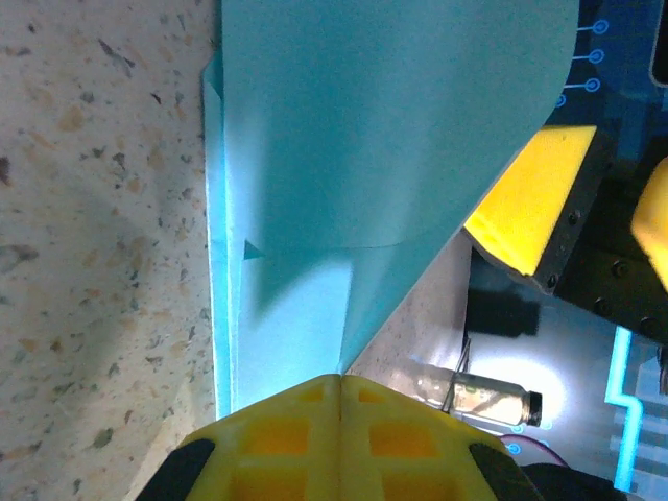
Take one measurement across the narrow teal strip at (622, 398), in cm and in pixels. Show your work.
Real size ≈ 22.0 cm
Opposite edges: (616, 331), (631, 480)
Size in pixels = sqrt((631 - 616)^2 + (480 - 331)^2) = 150 px
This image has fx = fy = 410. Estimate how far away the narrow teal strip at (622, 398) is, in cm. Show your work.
Distance = focal length * real size / size in pixels = 410 * 22.0 / 150 = 60.1 cm
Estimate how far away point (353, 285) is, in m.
0.115
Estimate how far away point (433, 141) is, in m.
0.117
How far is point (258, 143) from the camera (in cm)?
9.6
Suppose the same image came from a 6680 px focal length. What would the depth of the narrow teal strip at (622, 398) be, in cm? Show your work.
Distance = focal length * real size / size in pixels = 6680 * 22.0 / 150 = 979.7 cm
